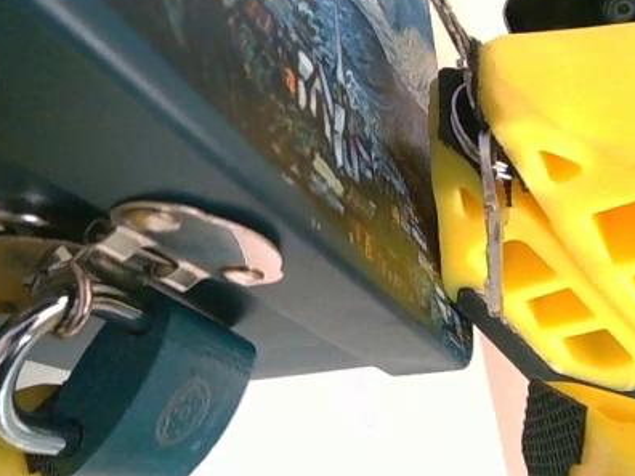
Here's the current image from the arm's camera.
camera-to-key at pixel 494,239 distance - 3.8 inches
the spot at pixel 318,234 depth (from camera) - 2.7 inches
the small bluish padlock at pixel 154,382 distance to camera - 3.1 inches
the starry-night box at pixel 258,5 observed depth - 2.6 inches
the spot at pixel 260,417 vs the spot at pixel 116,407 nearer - the spot at pixel 116,407
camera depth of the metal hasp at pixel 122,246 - 2.6 inches
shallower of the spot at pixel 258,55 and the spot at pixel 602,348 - the spot at pixel 258,55
